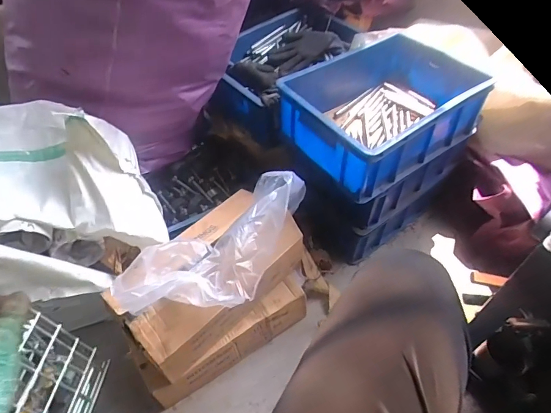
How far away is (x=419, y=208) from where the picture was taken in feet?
3.705

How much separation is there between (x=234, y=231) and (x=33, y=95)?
528 millimetres

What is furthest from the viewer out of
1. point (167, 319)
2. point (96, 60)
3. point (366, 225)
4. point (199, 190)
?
point (199, 190)

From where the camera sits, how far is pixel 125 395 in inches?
32.91

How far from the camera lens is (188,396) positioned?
0.845 meters

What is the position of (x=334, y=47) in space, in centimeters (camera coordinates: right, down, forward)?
(15.7, -42.5, 106.3)

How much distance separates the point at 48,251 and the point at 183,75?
0.430m

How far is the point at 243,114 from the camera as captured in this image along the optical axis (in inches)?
39.96

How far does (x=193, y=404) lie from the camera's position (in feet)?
2.741

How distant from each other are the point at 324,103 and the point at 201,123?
1.379 feet

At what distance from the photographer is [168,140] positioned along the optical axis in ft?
3.191

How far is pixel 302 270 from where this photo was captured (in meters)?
0.916

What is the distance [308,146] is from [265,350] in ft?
1.580

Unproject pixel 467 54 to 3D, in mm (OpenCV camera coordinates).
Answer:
(523, -413, 1081)

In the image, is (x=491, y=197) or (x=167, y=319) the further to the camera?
(x=491, y=197)

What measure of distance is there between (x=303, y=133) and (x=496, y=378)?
64.8 centimetres

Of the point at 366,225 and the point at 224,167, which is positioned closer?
the point at 366,225

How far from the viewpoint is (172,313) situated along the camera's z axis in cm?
68.4

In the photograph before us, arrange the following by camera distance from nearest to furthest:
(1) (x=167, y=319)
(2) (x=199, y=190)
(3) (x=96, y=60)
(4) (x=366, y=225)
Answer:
(1) (x=167, y=319) < (3) (x=96, y=60) < (4) (x=366, y=225) < (2) (x=199, y=190)

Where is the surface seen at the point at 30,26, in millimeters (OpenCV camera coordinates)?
(-463, -341, 751)

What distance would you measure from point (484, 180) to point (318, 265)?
1.552ft

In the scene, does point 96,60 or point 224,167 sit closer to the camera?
point 96,60

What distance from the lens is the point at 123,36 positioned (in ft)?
2.363
